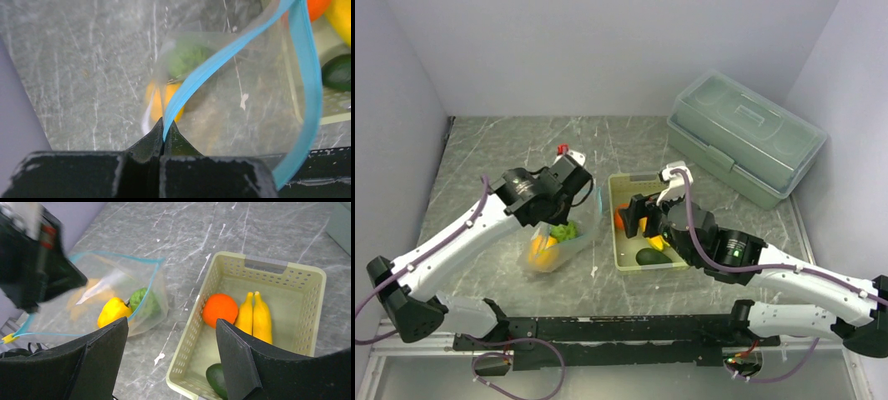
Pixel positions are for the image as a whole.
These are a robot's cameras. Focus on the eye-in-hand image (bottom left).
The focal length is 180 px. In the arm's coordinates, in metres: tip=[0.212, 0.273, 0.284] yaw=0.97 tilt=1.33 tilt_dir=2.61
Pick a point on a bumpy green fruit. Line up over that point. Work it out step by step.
Bumpy green fruit: pixel (137, 297)
Where the gripper would land: (211, 362)
Error right in the image ≈ -0.152 m
Error up in the image ≈ 0.140 m
Image right, in the arm's axes = (cos(yaw), sin(yaw)) = (cos(0.97), sin(0.97)) = (0.565, 0.825)
Image up, in the arm's axes = (-sin(yaw), cos(yaw)) = (-0.825, 0.565)
Move = error right · image right + error up · image up = -0.152 · (0.565, 0.825) + 0.140 · (-0.825, 0.565) = (-0.201, -0.046) m
New position = tip + move = (0.212, 0.273) + (-0.201, -0.046) = (0.011, 0.227) m
Length of the move = √((-0.201)² + (-0.046)²) = 0.206 m
Lined up before the move (within 0.02 m)? 0.206 ≥ 0.02, so no
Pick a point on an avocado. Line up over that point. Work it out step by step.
Avocado: pixel (217, 377)
Where the gripper would land: (211, 362)
Error right in the image ≈ 0.014 m
Error up in the image ≈ -0.033 m
Image right, in the arm's axes = (cos(yaw), sin(yaw)) = (cos(0.97), sin(0.97)) = (0.565, 0.825)
Image up, in the arm's axes = (-sin(yaw), cos(yaw)) = (-0.825, 0.565)
Move = error right · image right + error up · image up = 0.014 · (0.565, 0.825) + (-0.033) · (-0.825, 0.565) = (0.035, -0.007) m
New position = tip + move = (0.212, 0.273) + (0.035, -0.007) = (0.247, 0.266) m
Length of the move = √(0.035² + (-0.007)²) = 0.036 m
Lined up before the move (within 0.02 m)? 0.036 ≥ 0.02, so no
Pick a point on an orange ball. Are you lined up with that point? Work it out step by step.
Orange ball: pixel (219, 307)
Where the gripper would land: (211, 362)
Error right in the image ≈ 0.032 m
Error up in the image ≈ 0.095 m
Image right, in the arm's axes = (cos(yaw), sin(yaw)) = (cos(0.97), sin(0.97)) = (0.565, 0.825)
Image up, in the arm's axes = (-sin(yaw), cos(yaw)) = (-0.825, 0.565)
Move = error right · image right + error up · image up = 0.032 · (0.565, 0.825) + 0.095 · (-0.825, 0.565) = (-0.060, 0.080) m
New position = tip + move = (0.212, 0.273) + (-0.060, 0.080) = (0.152, 0.353) m
Length of the move = √((-0.060)² + 0.080²) = 0.100 m
Lined up (within 0.02 m)? 0.100 ≥ 0.02, so no
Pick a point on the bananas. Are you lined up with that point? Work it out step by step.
Bananas: pixel (257, 315)
Where the gripper would land: (211, 362)
Error right in the image ≈ 0.102 m
Error up in the image ≈ 0.082 m
Image right, in the arm's axes = (cos(yaw), sin(yaw)) = (cos(0.97), sin(0.97)) = (0.565, 0.825)
Image up, in the arm's axes = (-sin(yaw), cos(yaw)) = (-0.825, 0.565)
Move = error right · image right + error up · image up = 0.102 · (0.565, 0.825) + 0.082 · (-0.825, 0.565) = (-0.010, 0.130) m
New position = tip + move = (0.212, 0.273) + (-0.010, 0.130) = (0.202, 0.403) m
Length of the move = √((-0.010)² + 0.130²) = 0.130 m
Lined up (within 0.02 m)? 0.130 ≥ 0.02, so no
